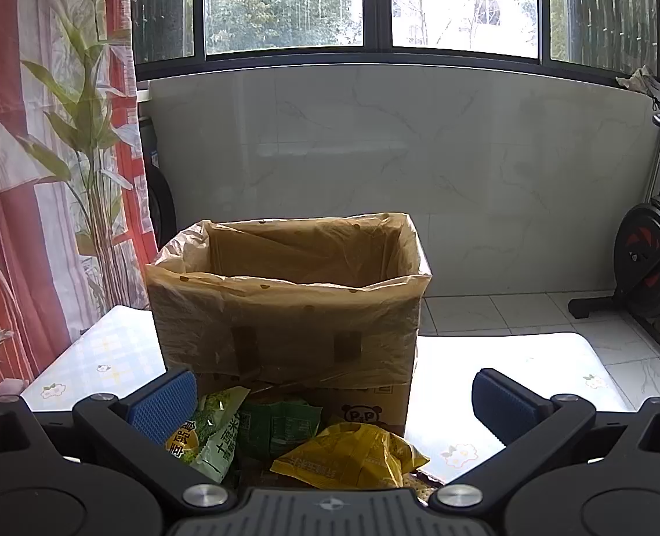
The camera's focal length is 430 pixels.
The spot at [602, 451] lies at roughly 7.4 centimeters from the camera.
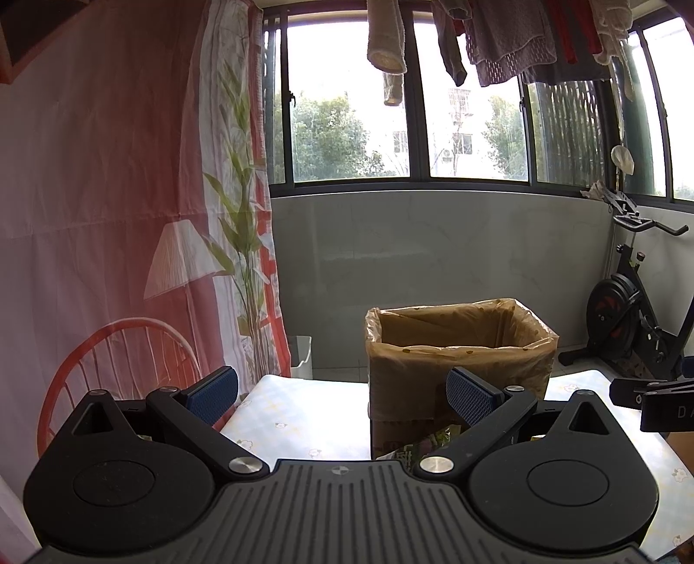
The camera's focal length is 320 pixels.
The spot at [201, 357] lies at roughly 61.0 centimeters from the camera.
